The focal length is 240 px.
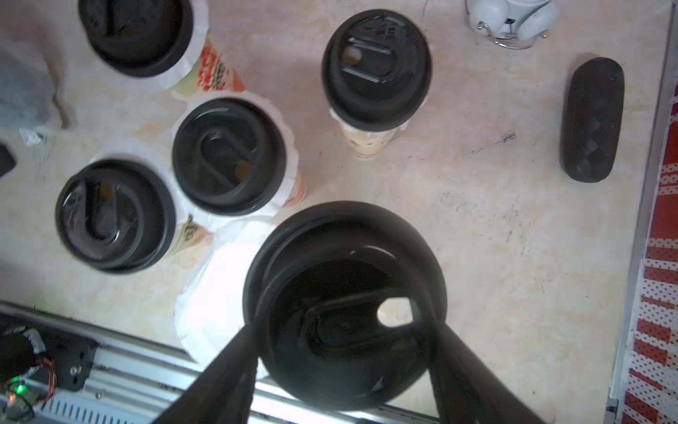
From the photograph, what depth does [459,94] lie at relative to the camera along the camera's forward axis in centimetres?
36.5

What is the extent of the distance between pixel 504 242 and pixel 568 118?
0.193 meters

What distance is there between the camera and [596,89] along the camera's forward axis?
1.073 feet

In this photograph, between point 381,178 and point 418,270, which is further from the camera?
point 381,178

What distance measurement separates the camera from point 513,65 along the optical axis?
364mm

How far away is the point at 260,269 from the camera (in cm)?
10.2

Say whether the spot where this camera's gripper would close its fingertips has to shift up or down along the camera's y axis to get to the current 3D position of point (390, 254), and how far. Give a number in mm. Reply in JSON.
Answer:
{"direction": "up", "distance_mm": 35}

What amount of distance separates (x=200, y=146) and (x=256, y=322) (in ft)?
0.463

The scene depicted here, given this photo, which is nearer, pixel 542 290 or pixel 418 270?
pixel 418 270

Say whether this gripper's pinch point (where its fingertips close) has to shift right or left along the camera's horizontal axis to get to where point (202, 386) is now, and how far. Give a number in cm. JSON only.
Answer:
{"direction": "left", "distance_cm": 3.8}

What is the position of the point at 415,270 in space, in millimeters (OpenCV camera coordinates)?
(28, 22, 91)

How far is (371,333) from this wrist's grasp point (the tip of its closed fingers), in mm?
12

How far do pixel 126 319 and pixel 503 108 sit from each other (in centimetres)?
65.6

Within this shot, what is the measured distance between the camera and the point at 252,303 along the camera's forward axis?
0.101 metres

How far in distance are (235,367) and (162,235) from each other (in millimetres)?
168

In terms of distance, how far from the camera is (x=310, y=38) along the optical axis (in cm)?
37.7

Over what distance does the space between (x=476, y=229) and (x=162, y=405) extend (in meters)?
0.532

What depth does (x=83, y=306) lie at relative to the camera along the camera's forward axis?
373 mm

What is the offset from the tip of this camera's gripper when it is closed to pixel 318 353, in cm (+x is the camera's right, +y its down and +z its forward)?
(-1.0, 0.4, 0.1)

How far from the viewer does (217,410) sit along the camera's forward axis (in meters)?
0.065

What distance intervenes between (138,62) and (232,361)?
9.50 inches

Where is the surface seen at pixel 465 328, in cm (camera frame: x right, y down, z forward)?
(18.4, 16.6, 35.1)

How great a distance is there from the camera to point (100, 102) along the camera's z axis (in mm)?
385

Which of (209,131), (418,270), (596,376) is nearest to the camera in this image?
(418,270)

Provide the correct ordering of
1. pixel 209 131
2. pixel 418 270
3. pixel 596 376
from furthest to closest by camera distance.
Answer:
pixel 596 376 > pixel 209 131 > pixel 418 270

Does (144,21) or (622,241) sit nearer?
(144,21)

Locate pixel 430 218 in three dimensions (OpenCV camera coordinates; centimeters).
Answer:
(13.5, 1.4, 35.9)
